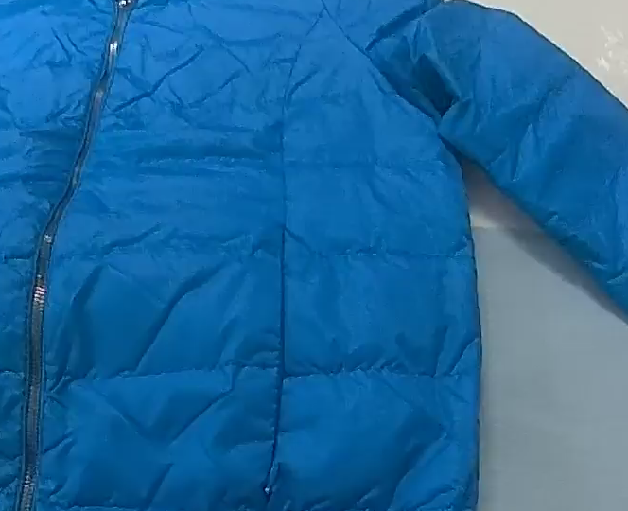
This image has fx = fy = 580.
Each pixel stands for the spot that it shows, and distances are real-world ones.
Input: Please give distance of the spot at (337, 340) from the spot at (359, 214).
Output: around 0.080 metres
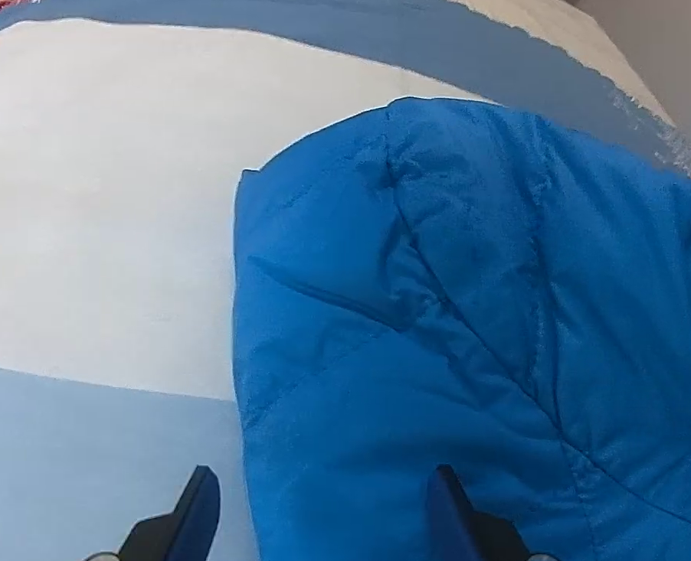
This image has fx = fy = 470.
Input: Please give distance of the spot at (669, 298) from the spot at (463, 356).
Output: around 0.095 metres
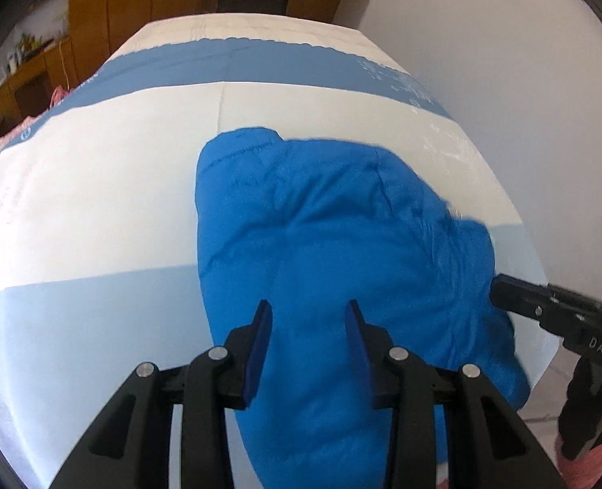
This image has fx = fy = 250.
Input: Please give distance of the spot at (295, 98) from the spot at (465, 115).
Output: around 0.506 metres
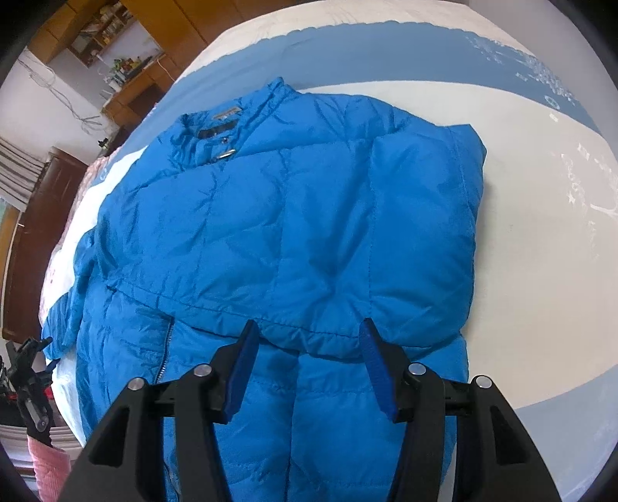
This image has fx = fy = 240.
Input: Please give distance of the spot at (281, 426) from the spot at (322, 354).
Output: around 0.056 metres
